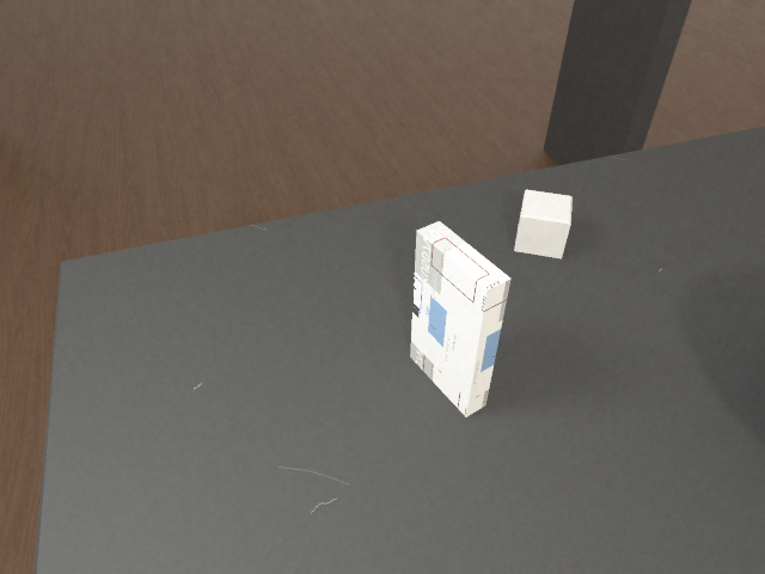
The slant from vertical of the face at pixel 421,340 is 0°.
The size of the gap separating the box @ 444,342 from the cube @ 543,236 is 4.1 inches.
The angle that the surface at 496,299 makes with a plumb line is 0°.
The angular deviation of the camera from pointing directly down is 47°.
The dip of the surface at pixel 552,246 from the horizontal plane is 90°.
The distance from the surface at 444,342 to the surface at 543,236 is 5.2 inches.
